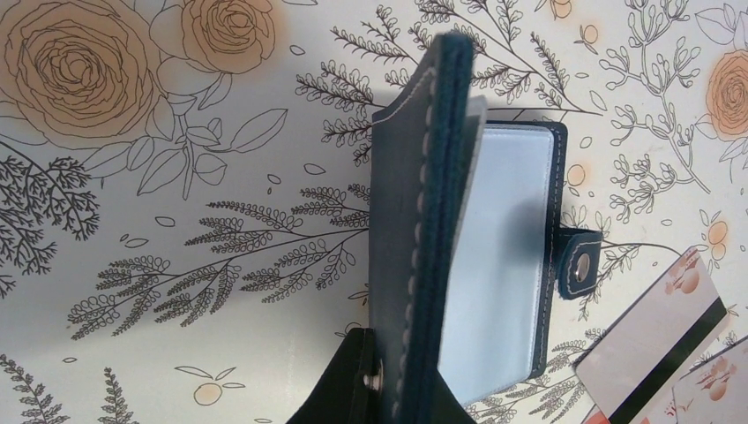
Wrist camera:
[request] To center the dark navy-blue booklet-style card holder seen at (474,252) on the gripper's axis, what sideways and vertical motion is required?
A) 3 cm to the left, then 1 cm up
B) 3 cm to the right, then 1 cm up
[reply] B
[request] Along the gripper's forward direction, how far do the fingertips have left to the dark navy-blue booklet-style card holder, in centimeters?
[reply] 4 cm
